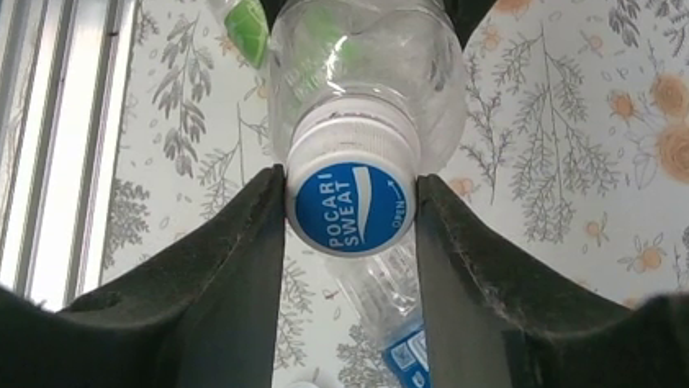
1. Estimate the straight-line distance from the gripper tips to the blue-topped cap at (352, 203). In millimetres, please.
11mm.
